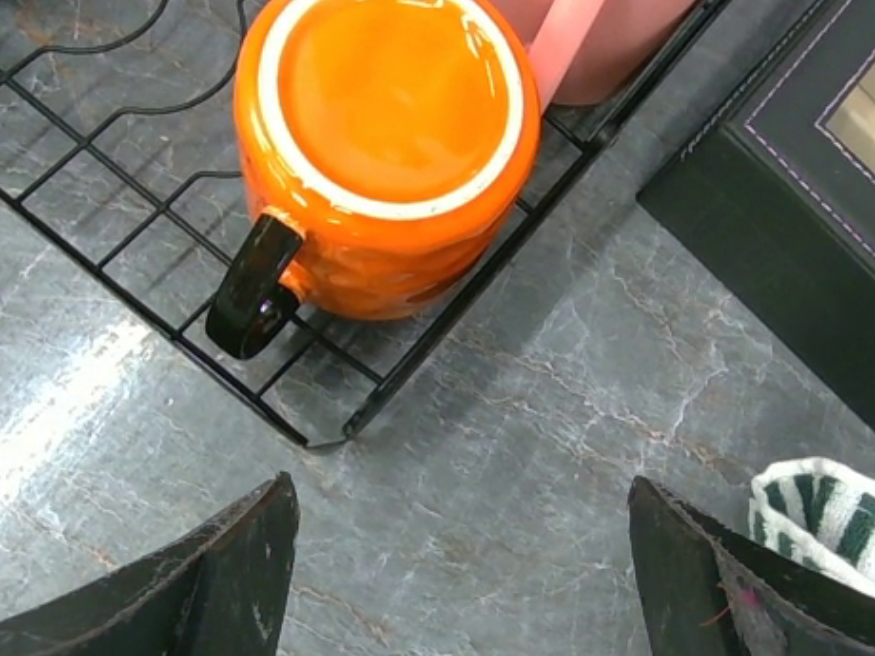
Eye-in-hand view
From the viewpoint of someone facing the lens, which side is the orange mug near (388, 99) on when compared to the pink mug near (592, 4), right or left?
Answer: right
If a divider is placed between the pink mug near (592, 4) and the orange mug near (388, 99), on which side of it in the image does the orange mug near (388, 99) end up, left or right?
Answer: left
